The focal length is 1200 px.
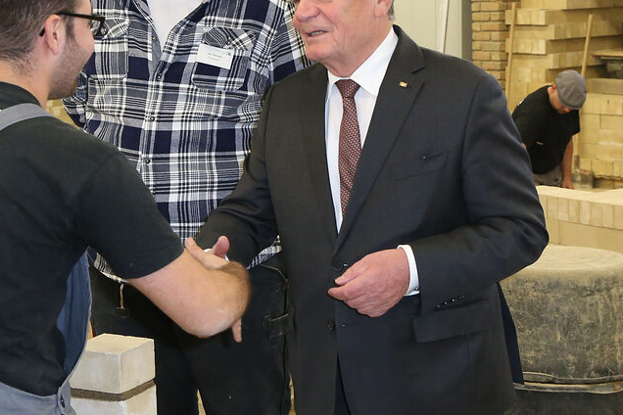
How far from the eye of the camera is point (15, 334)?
6.00 feet

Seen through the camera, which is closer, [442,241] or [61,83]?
[61,83]

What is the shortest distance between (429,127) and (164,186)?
797 mm

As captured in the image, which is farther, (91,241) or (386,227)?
(386,227)

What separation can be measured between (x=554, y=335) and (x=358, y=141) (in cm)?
227

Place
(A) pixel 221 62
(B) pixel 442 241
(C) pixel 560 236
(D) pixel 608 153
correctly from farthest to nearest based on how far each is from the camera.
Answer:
(D) pixel 608 153
(C) pixel 560 236
(A) pixel 221 62
(B) pixel 442 241

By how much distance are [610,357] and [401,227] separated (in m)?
2.40

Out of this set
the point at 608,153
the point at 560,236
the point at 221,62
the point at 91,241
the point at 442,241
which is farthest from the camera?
the point at 608,153

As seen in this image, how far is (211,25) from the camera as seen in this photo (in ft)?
9.88

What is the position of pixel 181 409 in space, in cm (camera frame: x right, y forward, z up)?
(-33, 304, -51)

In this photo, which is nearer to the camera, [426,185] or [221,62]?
[426,185]

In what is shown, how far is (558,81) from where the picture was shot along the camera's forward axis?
23.8 ft

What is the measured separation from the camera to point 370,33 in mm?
2544

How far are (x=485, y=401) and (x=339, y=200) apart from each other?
510 millimetres

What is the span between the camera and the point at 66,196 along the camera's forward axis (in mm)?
1793

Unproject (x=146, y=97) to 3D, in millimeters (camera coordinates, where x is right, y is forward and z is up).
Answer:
(-420, 3023, 281)

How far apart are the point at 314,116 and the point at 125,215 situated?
88 cm

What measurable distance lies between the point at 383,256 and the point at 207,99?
2.80 ft

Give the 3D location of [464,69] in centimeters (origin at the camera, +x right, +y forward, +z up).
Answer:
(32, 256, 29)

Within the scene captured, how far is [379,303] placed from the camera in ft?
7.80

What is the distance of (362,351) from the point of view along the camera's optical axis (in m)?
2.52

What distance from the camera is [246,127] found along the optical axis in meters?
3.06

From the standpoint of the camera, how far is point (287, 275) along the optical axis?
2803 mm
